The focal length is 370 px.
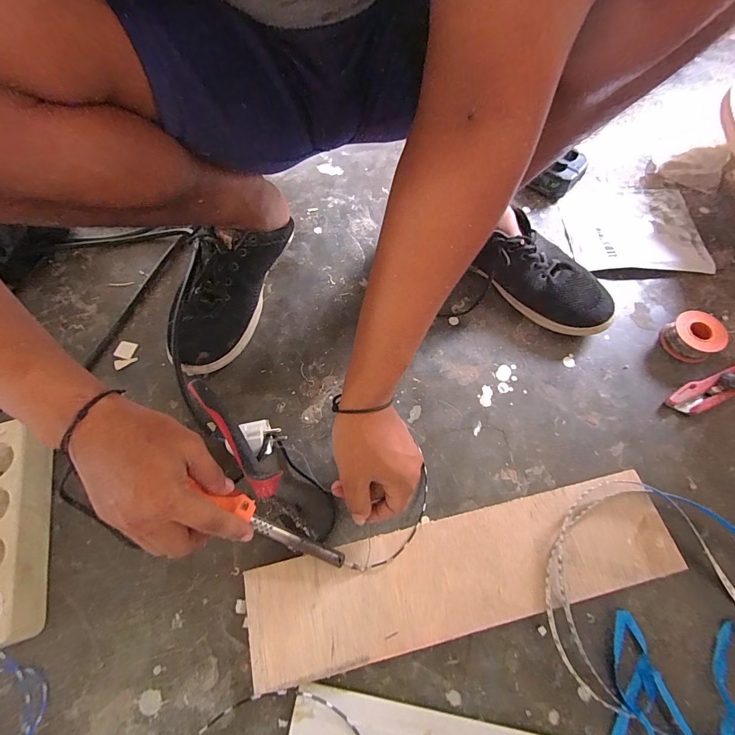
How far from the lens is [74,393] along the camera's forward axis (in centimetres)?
26.0

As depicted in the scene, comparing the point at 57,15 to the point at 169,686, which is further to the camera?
the point at 169,686

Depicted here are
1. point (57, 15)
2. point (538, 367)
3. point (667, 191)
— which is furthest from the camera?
point (667, 191)

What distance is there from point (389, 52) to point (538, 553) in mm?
462

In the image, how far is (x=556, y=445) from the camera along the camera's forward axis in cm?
41.6

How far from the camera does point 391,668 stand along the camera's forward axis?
13.02 inches

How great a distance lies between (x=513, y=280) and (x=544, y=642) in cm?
37.9

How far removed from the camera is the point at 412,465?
316mm

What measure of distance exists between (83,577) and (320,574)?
0.758 feet

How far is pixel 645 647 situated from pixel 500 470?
0.614ft

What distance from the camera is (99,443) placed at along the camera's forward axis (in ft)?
0.864

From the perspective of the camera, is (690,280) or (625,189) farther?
(625,189)

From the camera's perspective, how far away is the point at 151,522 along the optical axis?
266mm

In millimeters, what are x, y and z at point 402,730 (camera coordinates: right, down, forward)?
(29, 300, 307)

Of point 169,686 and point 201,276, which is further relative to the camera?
point 201,276

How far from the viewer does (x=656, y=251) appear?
0.530m

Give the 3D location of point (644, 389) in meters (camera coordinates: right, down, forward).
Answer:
(0.330, 0.027, 0.443)

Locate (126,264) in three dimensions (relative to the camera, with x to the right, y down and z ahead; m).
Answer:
(-0.340, -0.146, 0.525)

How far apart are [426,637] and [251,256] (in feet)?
1.420

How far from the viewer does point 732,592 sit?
1.150ft

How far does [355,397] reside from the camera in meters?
0.305

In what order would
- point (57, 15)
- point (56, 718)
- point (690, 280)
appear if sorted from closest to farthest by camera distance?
point (57, 15)
point (56, 718)
point (690, 280)

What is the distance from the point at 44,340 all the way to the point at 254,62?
25.7 cm
